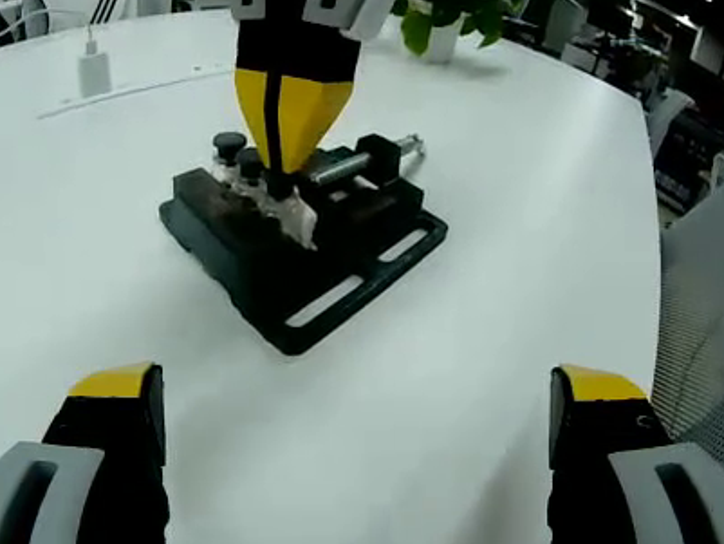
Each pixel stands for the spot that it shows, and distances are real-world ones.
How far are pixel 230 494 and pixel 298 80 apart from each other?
16.5cm

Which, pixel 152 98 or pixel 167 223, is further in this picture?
pixel 152 98

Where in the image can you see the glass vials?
[232,172]

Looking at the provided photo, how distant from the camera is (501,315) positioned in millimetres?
223

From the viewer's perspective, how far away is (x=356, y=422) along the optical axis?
161mm

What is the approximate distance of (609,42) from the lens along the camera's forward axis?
329.0cm

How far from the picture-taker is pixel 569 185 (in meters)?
0.386

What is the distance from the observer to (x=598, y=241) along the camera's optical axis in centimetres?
30.9

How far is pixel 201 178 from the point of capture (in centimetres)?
19.0

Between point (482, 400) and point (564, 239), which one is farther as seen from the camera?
point (564, 239)

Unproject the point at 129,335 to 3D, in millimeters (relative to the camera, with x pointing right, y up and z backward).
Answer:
(-114, -35, -163)

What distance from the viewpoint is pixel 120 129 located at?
29.8 centimetres

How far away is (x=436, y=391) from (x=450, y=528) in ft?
0.228

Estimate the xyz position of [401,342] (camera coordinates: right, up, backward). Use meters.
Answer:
(0.021, -0.037, -0.197)

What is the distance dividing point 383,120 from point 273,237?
0.966ft

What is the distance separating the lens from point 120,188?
0.237m

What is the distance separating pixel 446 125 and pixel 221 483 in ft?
1.422

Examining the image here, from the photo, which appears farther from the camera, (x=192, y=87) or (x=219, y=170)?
(x=192, y=87)

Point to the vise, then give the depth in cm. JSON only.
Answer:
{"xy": [302, 250], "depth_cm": 18.8}

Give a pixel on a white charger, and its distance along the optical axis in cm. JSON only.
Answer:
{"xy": [92, 67], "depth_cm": 30.9}
